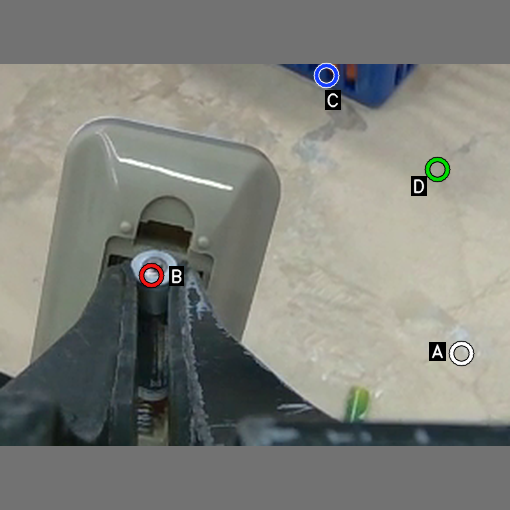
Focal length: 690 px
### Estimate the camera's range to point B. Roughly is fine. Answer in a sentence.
Relative to the camera, point B sits at a depth of 133 mm.

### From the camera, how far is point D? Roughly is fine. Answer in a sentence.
The distance between the camera and point D comes out to 463 mm.

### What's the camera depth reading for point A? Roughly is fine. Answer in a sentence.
The distance from the camera to point A is 409 mm.

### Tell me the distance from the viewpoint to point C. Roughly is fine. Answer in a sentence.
Relative to the camera, point C sits at a depth of 486 mm.

